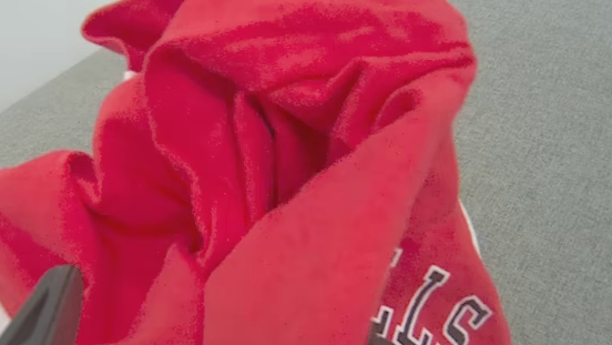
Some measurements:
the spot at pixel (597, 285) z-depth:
0.212 m
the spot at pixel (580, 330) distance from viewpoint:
0.196 m
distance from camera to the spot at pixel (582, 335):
0.194 m
